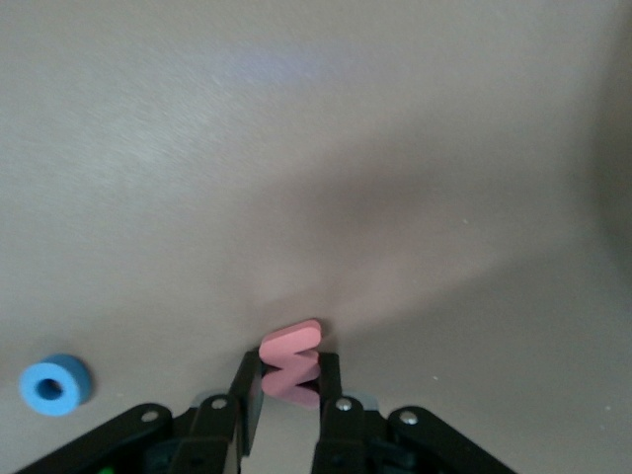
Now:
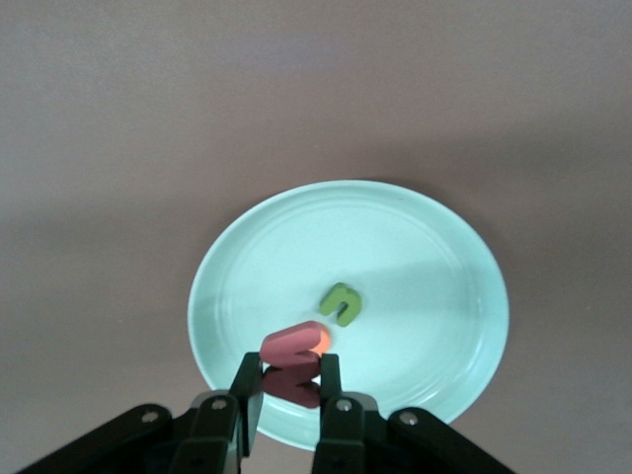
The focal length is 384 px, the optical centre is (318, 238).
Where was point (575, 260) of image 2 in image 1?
out of view
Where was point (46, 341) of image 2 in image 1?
[328, 301]
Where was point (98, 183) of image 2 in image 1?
out of view
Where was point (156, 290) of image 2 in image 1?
[535, 133]
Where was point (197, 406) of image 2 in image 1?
on the gripper
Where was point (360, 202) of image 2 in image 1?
out of view
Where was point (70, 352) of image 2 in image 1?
[372, 312]
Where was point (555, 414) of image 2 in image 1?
out of view
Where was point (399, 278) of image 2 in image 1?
out of view
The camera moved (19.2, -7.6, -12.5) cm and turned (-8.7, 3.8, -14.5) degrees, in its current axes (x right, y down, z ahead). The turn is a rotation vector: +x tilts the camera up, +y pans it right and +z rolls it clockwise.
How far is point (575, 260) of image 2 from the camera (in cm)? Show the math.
Match in image 1: out of view, so can't triangulate
Estimated depth ≈ 24.1 cm
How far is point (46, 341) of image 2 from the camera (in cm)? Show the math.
Match in image 1: (328, 301)
Lens distortion: small
With the camera's turn undone = (328, 301) rotated by (8.7, -3.8, 14.5) degrees = (294, 240)
Disparity in x = 294 − 46 = 248 px
Pixels from centre = 294 − 318 = -24 px
Depth = (focal length × move right − pixels from centre × move ahead) ÷ disparity = (384 × 19.2 − (-24) × (-12.5)) ÷ 248 = (7372.8 − 300) ÷ 248 = 7072.8 ÷ 248 = 28.5 cm
